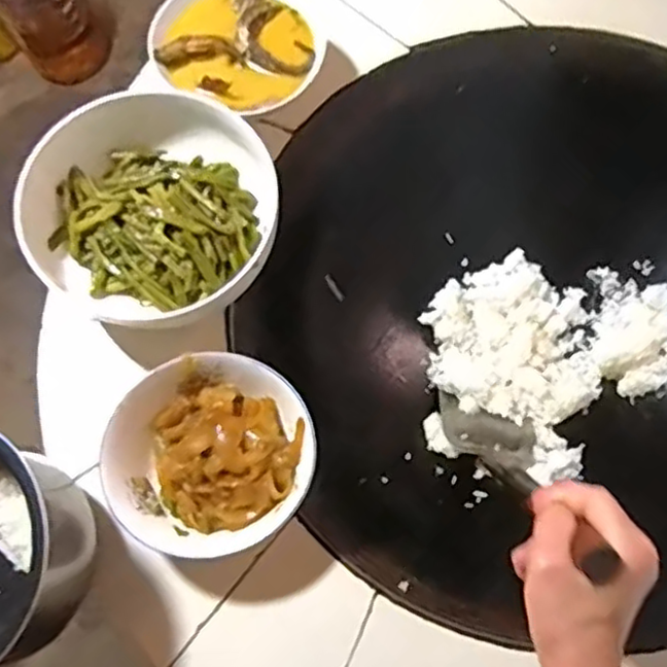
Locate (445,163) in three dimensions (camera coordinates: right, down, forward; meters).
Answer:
(0.121, -0.177, 0.764)

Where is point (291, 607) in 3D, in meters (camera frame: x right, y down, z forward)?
(-0.032, 0.214, 0.533)

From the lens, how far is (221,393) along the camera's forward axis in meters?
0.550

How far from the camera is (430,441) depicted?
0.697 meters

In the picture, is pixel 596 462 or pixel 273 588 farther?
pixel 596 462

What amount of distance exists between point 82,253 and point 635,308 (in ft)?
1.789

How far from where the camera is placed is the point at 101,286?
24.33 inches

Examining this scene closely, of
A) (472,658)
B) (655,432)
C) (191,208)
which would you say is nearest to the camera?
(472,658)

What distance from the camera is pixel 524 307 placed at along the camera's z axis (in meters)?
0.770

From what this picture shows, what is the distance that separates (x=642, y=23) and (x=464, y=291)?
0.317m

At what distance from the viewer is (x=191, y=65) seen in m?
0.671

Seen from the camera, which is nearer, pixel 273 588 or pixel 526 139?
pixel 273 588

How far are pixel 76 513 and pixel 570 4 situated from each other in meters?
0.662

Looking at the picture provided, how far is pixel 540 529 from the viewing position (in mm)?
380

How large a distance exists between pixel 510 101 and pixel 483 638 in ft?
1.746

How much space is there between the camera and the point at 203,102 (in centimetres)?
63.8

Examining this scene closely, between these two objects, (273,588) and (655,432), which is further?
(655,432)

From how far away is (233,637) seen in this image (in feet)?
1.736

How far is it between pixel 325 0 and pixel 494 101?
0.632 ft

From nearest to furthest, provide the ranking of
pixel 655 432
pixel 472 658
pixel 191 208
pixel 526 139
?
pixel 472 658 < pixel 191 208 < pixel 655 432 < pixel 526 139

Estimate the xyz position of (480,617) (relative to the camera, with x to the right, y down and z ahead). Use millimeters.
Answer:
(116, 224, 525)

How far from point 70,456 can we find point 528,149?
54.3 centimetres

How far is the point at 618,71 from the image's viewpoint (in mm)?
720
